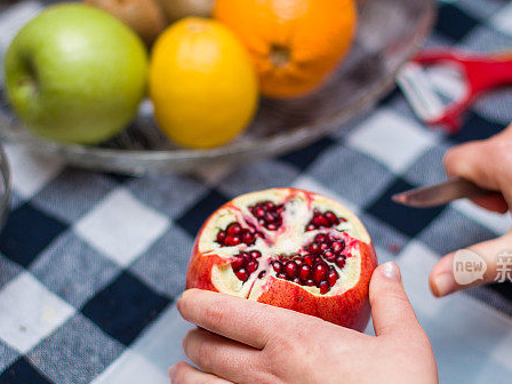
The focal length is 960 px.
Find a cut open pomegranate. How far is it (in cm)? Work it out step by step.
Pixel: (287, 255)
Opposite edges: (198, 234), (372, 271)
Span in pixels = √((372 - 198)² + (271 - 234)²) = 178 px
Real span ≈ 8.3 cm
Distance = focal length · real span / span in pixels = 960 · 8.3 / 178 = 44.8 cm
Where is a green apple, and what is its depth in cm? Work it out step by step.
Pixel: (76, 73)
Opposite edges: (5, 61), (145, 87)
Span in pixels = √((145 - 5)² + (87 - 61)²) = 142 px
Real span ≈ 7.7 cm
Distance = focal length · real span / span in pixels = 960 · 7.7 / 142 = 52.1 cm
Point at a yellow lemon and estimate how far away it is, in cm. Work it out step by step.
Pixel: (201, 84)
Opposite edges: (189, 17), (213, 145)
Span in pixels = √((213 - 189)² + (145 - 17)²) = 130 px
Real span ≈ 7.0 cm
Distance = focal length · real span / span in pixels = 960 · 7.0 / 130 = 51.7 cm
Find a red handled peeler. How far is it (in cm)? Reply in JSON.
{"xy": [484, 78], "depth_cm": 59.6}
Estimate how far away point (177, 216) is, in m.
0.542
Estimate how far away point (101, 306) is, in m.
0.503
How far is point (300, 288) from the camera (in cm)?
43.2
